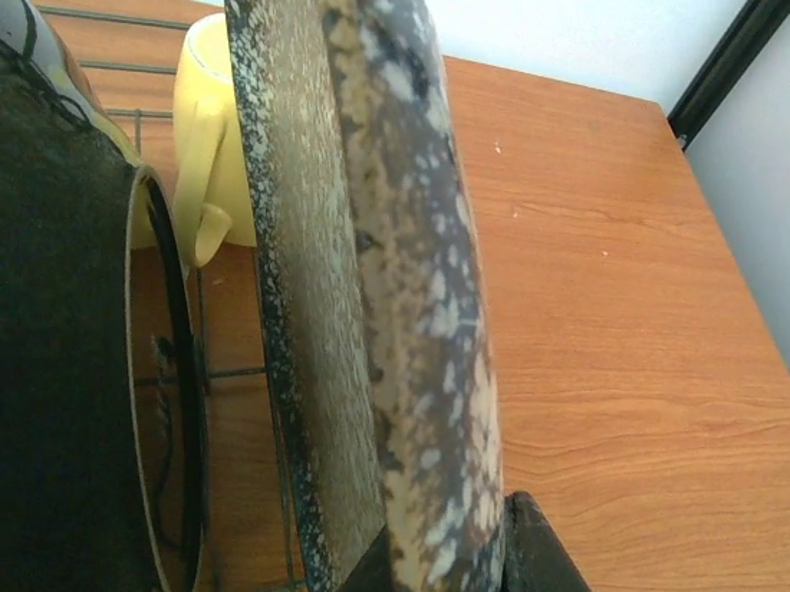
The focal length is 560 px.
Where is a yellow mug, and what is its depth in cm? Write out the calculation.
Pixel: (211, 206)
Opposite edges: (187, 32), (217, 248)
Apparent size = √((217 − 187)² + (248 − 32)²) = 218 px
Actual size ≈ 10.6 cm
Distance = focal length × actual size ÷ apparent size = 560 × 10.6 ÷ 218 = 27.2 cm
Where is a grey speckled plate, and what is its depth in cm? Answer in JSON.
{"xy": [378, 349], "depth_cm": 5.0}
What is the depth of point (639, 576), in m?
0.303
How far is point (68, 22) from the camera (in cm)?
42.2
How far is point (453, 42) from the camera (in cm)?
54.4
